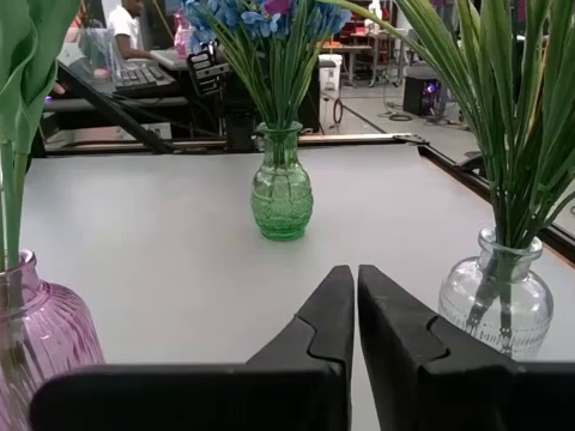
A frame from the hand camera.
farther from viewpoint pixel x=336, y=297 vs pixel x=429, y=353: Pixel x=336, y=297
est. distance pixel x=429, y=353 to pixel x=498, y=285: 20cm
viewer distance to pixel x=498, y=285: 23cm
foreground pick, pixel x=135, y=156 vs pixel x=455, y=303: Pixel x=455, y=303
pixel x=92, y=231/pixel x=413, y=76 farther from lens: Pixel x=413, y=76
